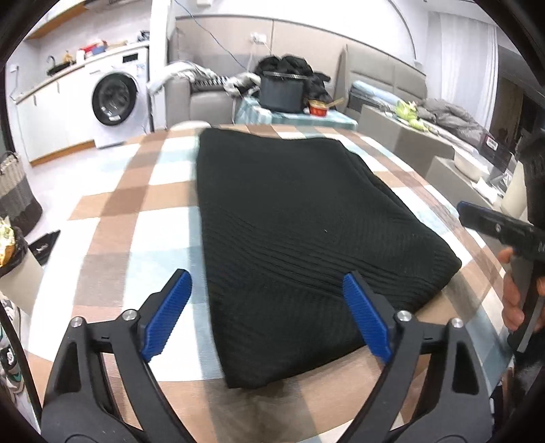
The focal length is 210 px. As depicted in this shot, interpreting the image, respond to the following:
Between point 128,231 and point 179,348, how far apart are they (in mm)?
179

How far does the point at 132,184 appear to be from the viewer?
32.9 centimetres

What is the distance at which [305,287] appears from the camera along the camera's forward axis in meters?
0.19

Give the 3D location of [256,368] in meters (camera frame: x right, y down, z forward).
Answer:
(-0.007, 0.110, 0.124)

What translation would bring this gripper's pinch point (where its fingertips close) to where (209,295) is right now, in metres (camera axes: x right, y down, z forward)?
(-0.049, 0.034, 0.039)

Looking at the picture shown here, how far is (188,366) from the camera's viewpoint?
13.7cm

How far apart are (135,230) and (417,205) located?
0.51 metres

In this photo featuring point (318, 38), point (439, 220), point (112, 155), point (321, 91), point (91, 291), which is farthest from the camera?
point (318, 38)

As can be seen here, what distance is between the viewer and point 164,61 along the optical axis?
137.5cm

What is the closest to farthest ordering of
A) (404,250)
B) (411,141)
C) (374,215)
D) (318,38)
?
(404,250) → (374,215) → (411,141) → (318,38)

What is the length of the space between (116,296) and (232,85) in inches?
70.22

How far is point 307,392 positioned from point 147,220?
279 mm

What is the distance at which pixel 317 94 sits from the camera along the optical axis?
4.865 feet

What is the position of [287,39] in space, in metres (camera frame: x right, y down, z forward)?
(0.298, -2.354, 2.082)

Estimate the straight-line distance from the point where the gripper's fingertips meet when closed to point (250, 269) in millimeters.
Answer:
70

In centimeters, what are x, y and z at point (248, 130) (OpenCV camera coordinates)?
(-4.8, -23.8, 55.3)

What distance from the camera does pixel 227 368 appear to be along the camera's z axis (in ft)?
0.40

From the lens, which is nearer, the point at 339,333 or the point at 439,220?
the point at 339,333

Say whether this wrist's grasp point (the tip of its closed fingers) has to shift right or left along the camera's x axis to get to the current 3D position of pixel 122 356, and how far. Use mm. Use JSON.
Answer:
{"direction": "left", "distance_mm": 47}

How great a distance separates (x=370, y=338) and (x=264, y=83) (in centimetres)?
128.8

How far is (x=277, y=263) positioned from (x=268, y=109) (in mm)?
1139

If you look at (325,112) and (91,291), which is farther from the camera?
(325,112)

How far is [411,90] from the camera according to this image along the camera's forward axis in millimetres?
2856

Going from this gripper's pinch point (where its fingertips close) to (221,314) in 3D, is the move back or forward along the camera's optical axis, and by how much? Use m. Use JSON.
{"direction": "forward", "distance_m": 0.026}

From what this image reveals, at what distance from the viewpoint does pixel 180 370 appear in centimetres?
13.2

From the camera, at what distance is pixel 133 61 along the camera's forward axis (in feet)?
4.01

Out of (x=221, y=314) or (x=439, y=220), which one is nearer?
(x=221, y=314)
